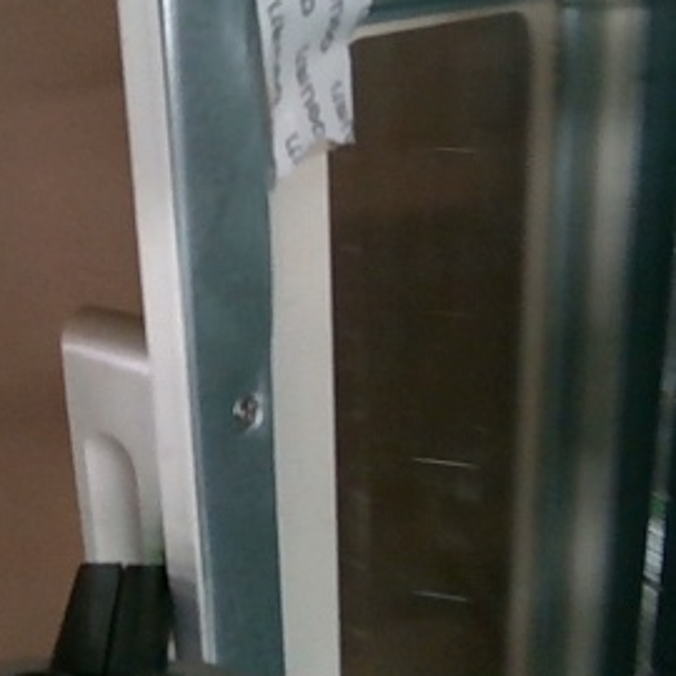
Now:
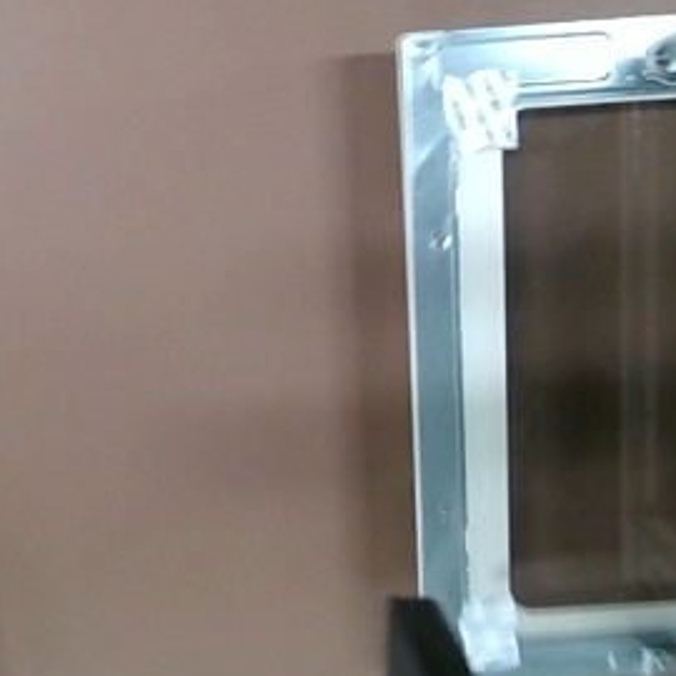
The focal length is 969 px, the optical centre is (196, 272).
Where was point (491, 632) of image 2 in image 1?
out of view
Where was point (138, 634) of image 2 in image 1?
out of view
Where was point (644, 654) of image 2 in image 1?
out of view
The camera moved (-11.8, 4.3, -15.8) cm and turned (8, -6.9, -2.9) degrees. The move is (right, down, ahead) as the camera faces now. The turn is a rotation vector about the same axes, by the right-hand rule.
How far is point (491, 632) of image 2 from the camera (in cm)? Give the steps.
Same point in image 1: out of view, so can't triangulate
Depth by eye ≈ 44.0 cm
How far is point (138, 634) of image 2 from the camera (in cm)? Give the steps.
Same point in image 1: out of view, so can't triangulate
Depth by eye ≈ 46.8 cm
